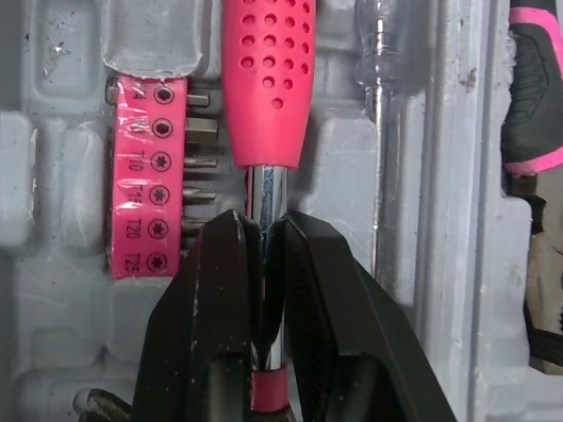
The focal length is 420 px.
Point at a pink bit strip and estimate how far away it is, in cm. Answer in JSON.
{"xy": [146, 186], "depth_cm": 9.3}
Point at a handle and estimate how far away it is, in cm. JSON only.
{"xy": [268, 36], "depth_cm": 9.3}
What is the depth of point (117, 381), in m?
0.104
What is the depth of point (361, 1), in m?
0.107
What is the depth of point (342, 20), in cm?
10.7
